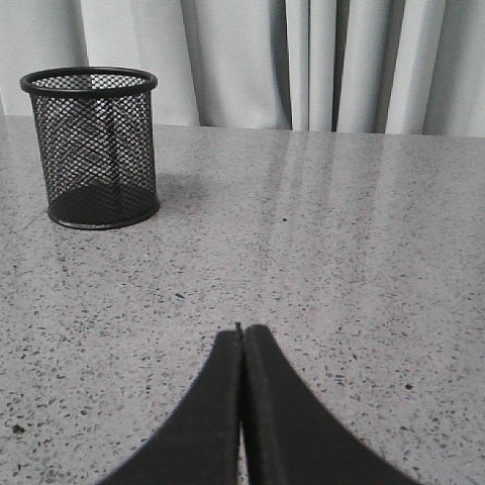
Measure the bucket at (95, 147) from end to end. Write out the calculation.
Physical size ~ 12.2 cm
Endpoints: (88, 66), (91, 228)
Size in pixels = sqrt((91 - 88)**2 + (228 - 66)**2) = 162 px
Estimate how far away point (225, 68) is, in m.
0.615
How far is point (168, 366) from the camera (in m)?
0.226
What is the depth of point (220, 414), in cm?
7.7
